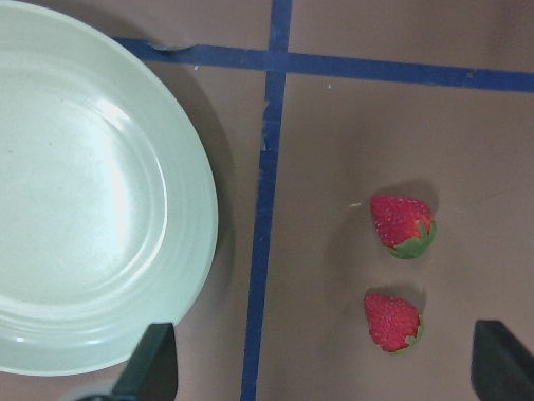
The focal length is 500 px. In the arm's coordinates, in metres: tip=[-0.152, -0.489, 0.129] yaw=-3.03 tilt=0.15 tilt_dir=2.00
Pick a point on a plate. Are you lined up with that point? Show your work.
Plate: at (80, 214)
Where the gripper would land: (302, 207)
Gap right in the picture ≈ -0.118 m
Gap up in the picture ≈ 0.002 m
Picture right, in the arm's axes = (cos(yaw), sin(yaw)) = (cos(-3.03), sin(-3.03)) = (-0.994, -0.111)
Picture up, in the arm's axes = (-sin(yaw), cos(yaw)) = (0.111, -0.994)
Move = gap right × picture right + gap up × picture up = -0.118 × (-0.994, -0.111) + 0.002 × (0.111, -0.994) = (0.118, 0.011) m
Goal = tip + move = (-0.152, -0.489) + (0.118, 0.011) = (-0.034, -0.478) m
Distance to move = √(0.118² + 0.011²) = 0.119 m
Lined up (within 0.02 m)? 0.119 ≥ 0.02, so no
